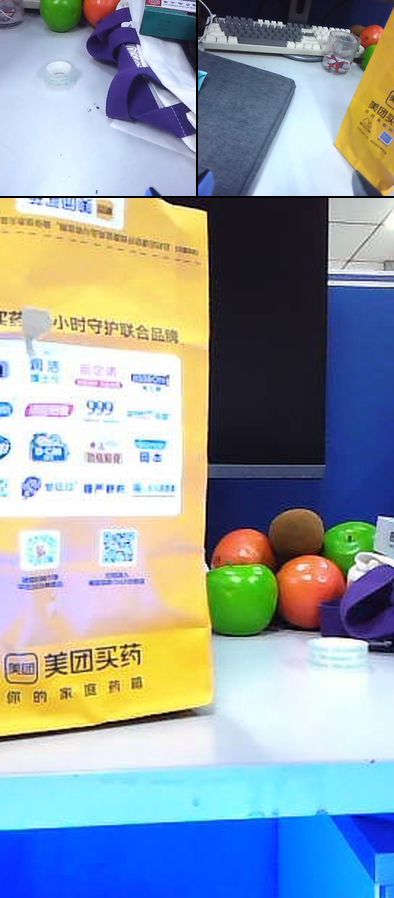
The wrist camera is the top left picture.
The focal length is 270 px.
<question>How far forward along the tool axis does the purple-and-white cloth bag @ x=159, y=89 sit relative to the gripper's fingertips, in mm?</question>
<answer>183 millimetres.</answer>
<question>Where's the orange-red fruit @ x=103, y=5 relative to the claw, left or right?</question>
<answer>Right.</answer>
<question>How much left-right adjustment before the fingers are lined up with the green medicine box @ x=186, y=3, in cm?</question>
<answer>14.8 centimetres right.</answer>
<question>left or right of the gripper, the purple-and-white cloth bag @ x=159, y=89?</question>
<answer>Right.</answer>
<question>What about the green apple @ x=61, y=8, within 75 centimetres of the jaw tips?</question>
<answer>Yes.</answer>
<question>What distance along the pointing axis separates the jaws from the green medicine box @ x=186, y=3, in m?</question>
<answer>0.276 metres.</answer>
